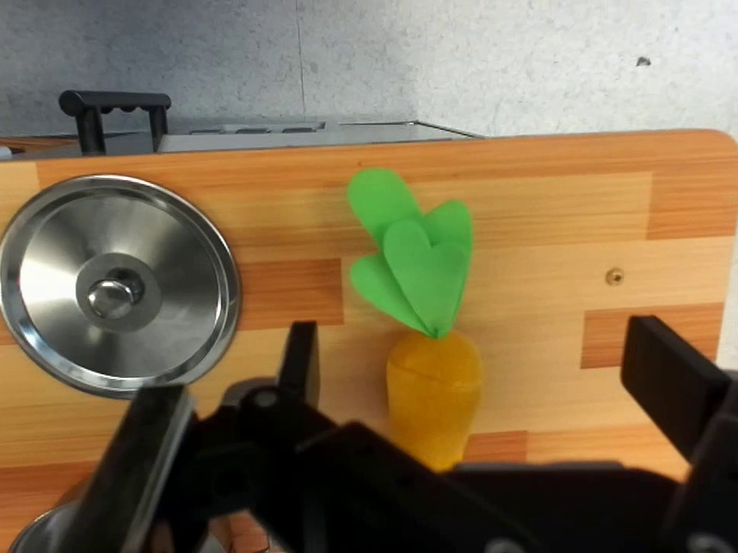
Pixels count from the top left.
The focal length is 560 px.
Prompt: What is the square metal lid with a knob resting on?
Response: The lid is round; it's on a wooden surface.

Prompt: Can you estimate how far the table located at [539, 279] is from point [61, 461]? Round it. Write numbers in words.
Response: Nine inches

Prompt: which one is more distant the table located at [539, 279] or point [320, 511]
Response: The table located at [539, 279]

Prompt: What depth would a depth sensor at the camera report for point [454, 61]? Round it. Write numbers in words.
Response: Twenty-nine inches

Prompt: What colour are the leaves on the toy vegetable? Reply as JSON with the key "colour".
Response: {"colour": "green"}

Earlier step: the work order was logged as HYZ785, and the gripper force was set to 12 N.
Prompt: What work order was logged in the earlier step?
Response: The work order logged was HYZ785.

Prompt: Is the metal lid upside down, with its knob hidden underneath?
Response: No, its knob is facing up.

